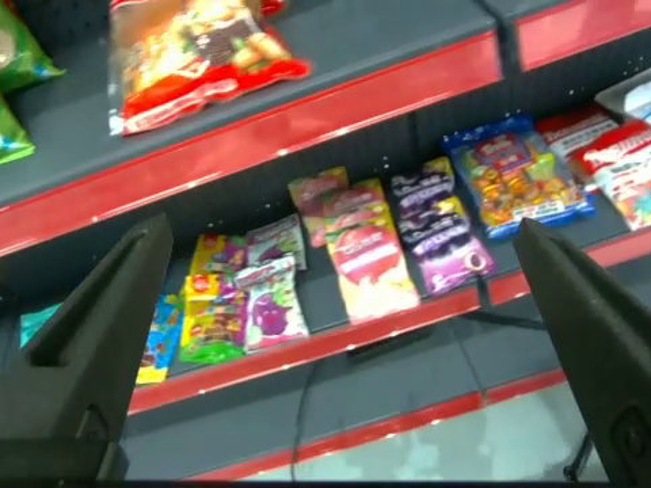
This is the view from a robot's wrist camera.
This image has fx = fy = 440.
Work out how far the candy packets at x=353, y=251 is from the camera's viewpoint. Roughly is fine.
29 in
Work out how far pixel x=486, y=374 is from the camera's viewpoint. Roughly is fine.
39 in
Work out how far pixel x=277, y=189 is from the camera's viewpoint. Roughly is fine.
33 in
